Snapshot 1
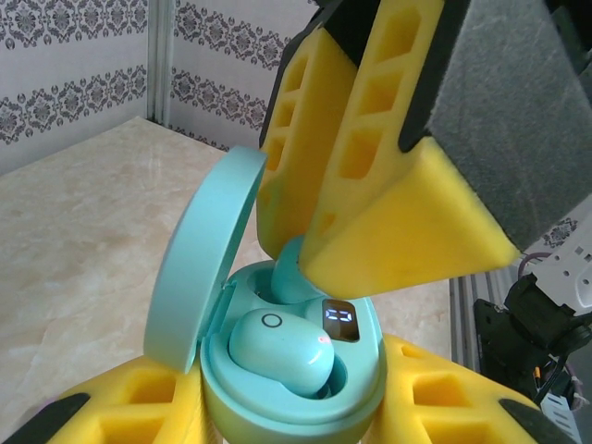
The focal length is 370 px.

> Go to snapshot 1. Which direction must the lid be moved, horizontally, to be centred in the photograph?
right
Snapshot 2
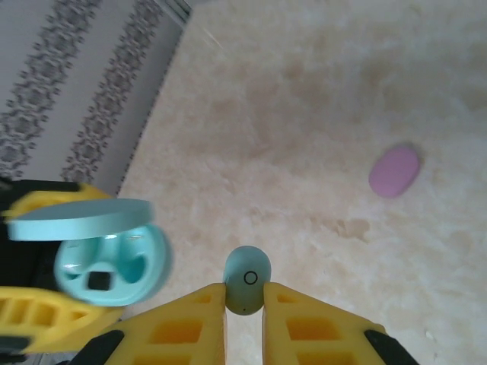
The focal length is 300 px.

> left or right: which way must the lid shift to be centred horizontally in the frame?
right
